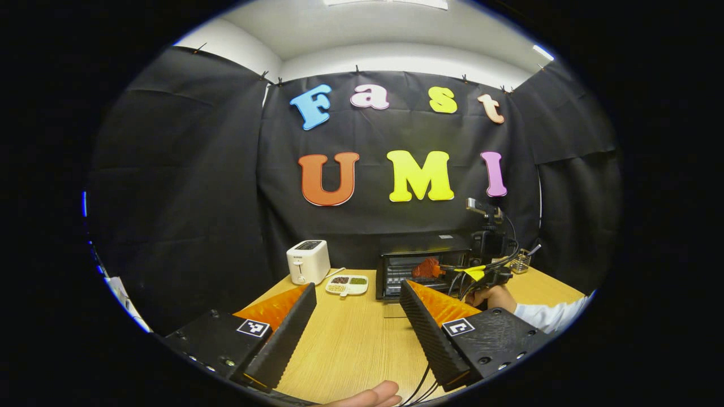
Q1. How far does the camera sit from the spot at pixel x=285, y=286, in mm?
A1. 586 mm

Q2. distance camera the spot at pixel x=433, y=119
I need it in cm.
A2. 86.3 cm

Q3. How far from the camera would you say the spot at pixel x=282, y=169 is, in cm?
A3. 83.4 cm

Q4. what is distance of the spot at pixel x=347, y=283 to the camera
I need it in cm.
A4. 61.5 cm

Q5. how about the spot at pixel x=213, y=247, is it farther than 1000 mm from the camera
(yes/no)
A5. no

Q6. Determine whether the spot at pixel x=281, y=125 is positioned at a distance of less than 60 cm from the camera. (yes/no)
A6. no

